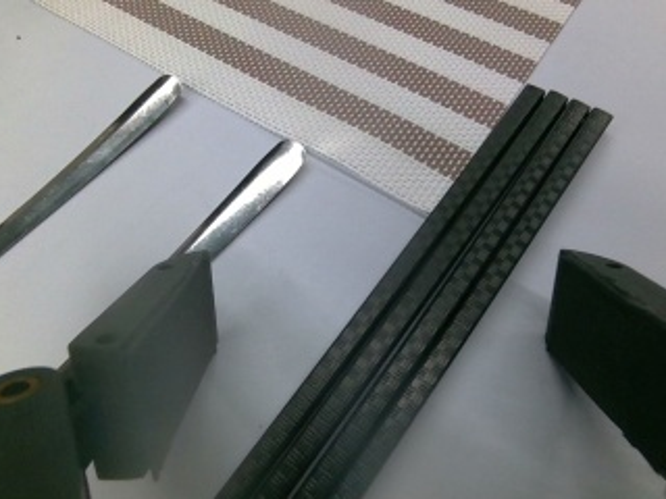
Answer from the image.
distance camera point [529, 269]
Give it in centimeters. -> 10.9 centimeters.
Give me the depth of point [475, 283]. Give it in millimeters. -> 104 millimeters.
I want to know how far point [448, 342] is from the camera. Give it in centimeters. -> 9.7 centimeters.
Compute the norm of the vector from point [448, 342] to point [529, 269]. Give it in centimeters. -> 3.0 centimeters.
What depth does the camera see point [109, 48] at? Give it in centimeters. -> 15.4 centimeters.
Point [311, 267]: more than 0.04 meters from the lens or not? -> Yes.
